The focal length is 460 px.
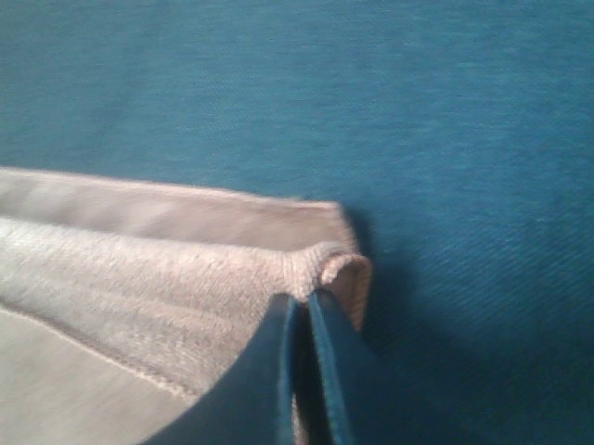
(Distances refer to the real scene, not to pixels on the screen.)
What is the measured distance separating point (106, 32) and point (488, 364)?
255mm

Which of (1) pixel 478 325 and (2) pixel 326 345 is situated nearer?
(2) pixel 326 345

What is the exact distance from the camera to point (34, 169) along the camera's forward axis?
0.241 meters

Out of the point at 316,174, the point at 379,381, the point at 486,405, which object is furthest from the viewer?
the point at 316,174

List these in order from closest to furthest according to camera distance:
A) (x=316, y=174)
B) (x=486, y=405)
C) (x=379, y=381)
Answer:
1. (x=379, y=381)
2. (x=486, y=405)
3. (x=316, y=174)

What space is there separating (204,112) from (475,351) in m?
0.154

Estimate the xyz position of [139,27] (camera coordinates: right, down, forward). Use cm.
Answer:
(-8.7, -9.9, 25.9)

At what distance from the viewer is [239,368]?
0.082 meters

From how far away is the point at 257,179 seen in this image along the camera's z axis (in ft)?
0.643

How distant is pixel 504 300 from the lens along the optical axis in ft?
0.488

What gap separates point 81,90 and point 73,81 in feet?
0.034

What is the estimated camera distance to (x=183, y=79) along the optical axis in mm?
234

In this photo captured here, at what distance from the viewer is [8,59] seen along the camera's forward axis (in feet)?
0.931

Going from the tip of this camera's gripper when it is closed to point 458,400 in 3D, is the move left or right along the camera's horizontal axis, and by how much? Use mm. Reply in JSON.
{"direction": "right", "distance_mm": 49}

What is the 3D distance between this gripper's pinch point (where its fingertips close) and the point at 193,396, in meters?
0.069

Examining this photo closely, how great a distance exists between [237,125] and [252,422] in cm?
16.2

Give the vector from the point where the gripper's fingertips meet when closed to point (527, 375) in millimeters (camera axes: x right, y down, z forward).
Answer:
(68, 19, 19)

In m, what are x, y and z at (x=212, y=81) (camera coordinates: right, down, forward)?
(-0.041, -0.061, 0.227)

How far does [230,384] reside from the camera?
0.252 feet

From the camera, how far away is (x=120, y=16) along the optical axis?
0.883 feet

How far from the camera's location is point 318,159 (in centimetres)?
19.0

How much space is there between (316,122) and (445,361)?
0.106 metres

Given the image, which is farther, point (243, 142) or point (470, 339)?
point (243, 142)

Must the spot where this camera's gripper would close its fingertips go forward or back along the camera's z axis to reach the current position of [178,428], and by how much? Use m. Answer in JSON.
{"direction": "back", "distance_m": 0.056}

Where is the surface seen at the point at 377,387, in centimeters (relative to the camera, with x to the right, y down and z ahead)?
(1.3, 2.9, 7.5)

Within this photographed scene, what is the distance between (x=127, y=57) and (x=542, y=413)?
0.245 meters
